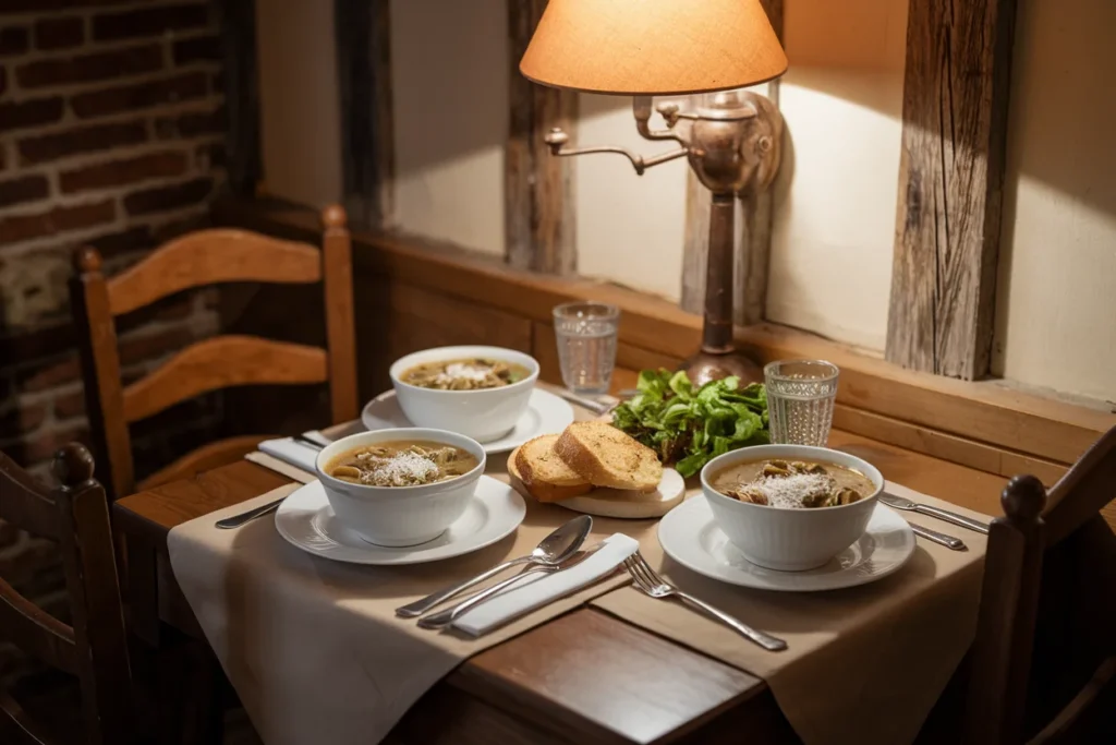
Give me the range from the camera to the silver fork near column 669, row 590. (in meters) The silver fork near column 669, row 590 sits about 1.8 m away.
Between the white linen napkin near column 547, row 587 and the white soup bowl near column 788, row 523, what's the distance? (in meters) That's roughly 0.2 m.
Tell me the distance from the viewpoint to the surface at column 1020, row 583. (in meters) About 1.6 m from the camera.
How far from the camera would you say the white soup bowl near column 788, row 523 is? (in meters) I'd estimate 1.7 m.
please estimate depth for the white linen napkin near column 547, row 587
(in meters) Depth: 1.8 m.
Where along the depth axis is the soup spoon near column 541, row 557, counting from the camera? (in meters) It's roughly 1.8 m from the lens.
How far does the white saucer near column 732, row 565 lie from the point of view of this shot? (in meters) Close to 1.8 m.
